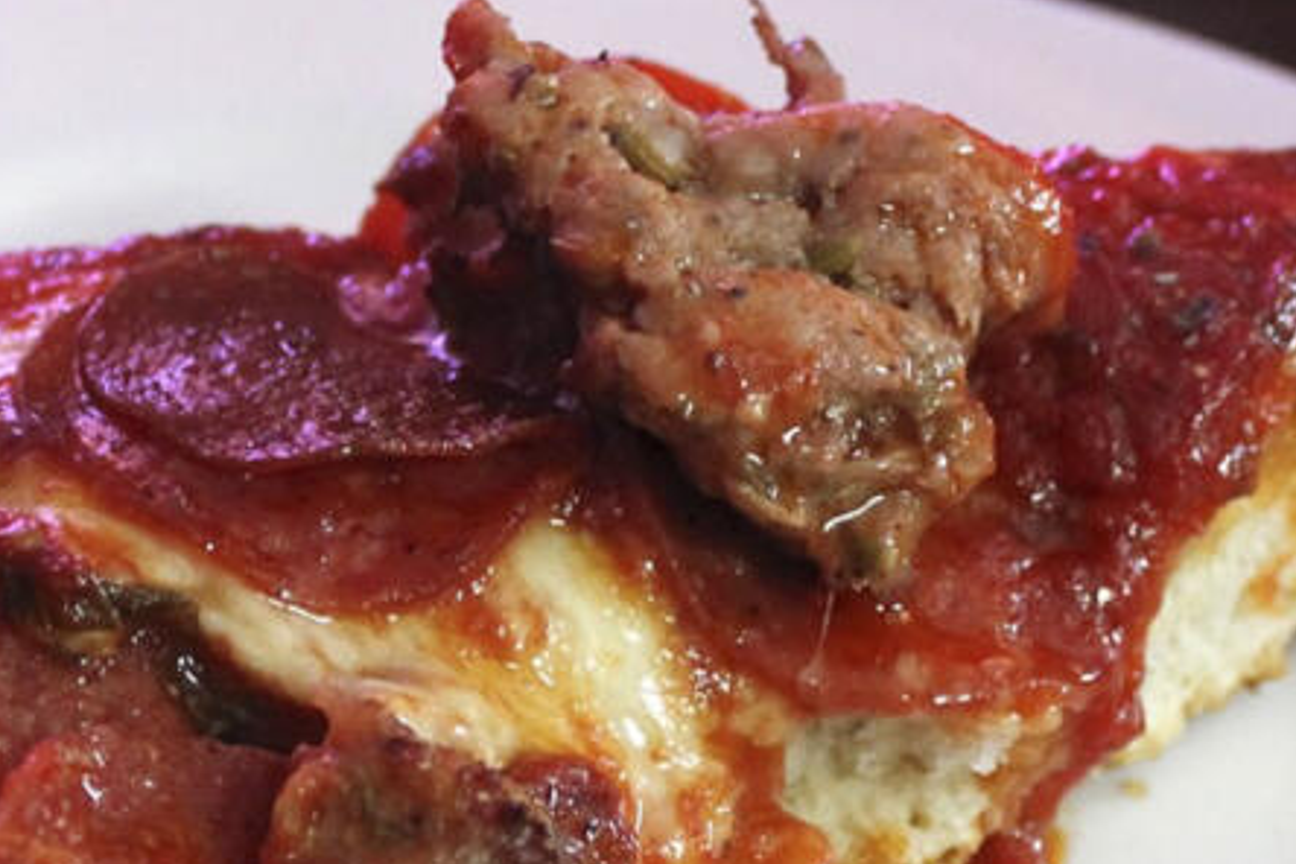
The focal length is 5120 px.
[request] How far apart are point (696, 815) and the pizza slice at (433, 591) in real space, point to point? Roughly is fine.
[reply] 27 mm
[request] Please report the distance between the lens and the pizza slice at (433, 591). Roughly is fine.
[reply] 369 mm
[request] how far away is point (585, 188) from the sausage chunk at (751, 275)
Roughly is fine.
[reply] 14 mm
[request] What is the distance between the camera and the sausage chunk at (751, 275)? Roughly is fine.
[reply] 377 mm
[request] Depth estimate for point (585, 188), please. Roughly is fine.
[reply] 378 mm
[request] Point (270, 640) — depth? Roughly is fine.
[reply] 364 mm
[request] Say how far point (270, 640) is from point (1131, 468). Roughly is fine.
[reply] 79 mm
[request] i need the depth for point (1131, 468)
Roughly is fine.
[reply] 405 mm
